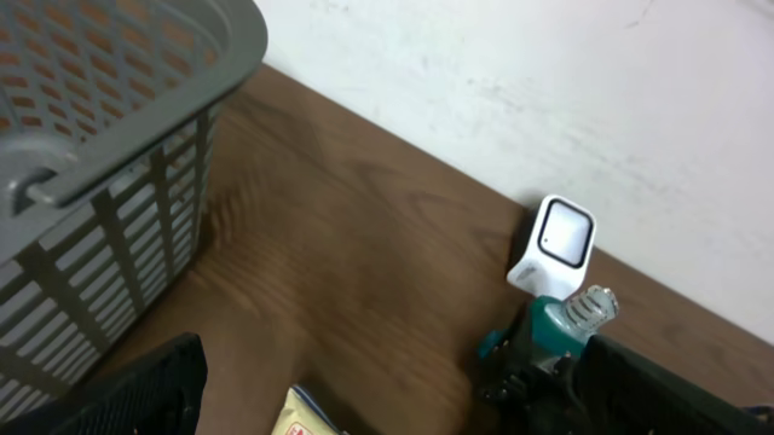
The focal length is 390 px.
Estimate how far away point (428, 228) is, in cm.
55.1
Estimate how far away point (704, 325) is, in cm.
63.6
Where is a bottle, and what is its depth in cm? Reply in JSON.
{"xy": [569, 320], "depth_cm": 36.6}
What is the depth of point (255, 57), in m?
0.216
